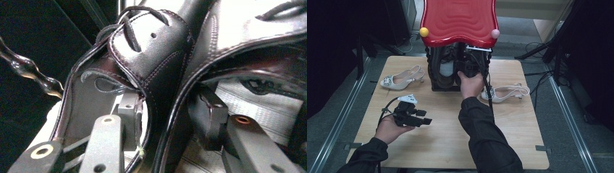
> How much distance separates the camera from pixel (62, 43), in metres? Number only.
1.097
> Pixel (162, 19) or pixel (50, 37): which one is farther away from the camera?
pixel (50, 37)
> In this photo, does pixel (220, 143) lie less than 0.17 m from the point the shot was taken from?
yes
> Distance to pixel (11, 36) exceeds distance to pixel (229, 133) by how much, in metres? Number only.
0.780
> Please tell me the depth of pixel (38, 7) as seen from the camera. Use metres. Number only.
0.940
